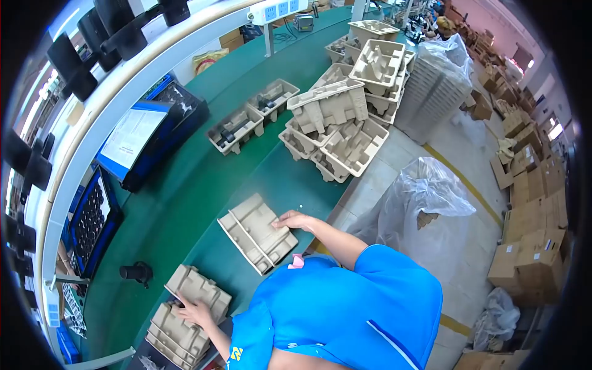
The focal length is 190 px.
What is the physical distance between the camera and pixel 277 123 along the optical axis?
2.765 feet

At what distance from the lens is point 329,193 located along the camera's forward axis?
71.7 centimetres

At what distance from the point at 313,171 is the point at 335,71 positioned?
47.7cm

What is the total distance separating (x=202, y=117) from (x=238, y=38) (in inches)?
68.34

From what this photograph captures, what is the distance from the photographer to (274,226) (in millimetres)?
586

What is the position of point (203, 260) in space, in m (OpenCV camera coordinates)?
(-0.338, 0.278, 0.632)

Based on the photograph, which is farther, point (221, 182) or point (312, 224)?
point (221, 182)

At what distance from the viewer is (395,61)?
42.8 centimetres

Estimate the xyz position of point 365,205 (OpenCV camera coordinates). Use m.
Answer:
(0.591, 0.139, 1.452)

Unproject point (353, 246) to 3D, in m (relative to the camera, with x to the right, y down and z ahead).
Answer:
(0.143, 0.137, 0.414)

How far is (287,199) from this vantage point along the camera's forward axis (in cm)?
74.7

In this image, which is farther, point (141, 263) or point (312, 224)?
point (141, 263)

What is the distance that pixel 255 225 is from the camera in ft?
1.88

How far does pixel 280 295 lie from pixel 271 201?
0.52 metres

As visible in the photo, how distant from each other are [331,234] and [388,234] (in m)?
0.48

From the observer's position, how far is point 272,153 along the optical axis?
798 millimetres

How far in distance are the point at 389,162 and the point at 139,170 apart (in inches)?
73.88

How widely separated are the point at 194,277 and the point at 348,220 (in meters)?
1.16

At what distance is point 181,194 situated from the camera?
754mm

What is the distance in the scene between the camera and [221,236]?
27.01 inches
